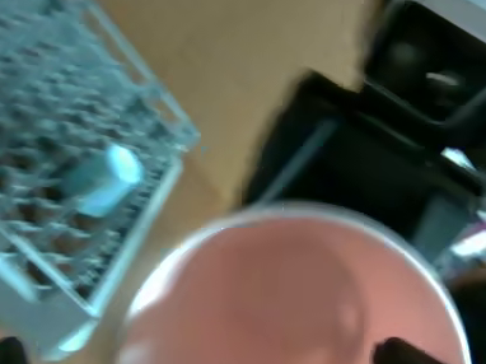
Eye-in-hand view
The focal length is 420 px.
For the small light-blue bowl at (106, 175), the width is 6.8cm.
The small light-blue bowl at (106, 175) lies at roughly 52.2cm from the camera.
